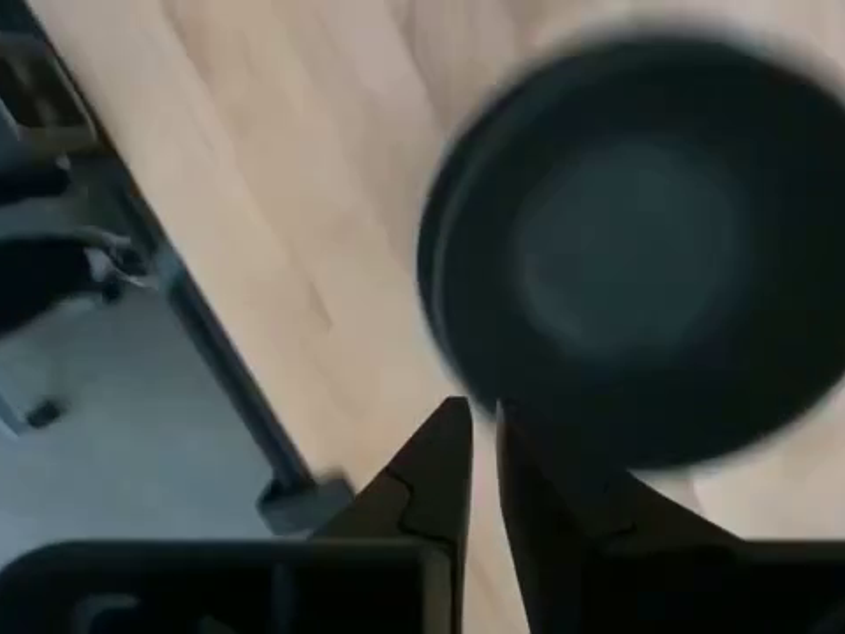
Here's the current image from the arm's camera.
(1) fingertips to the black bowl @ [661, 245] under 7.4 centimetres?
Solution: no
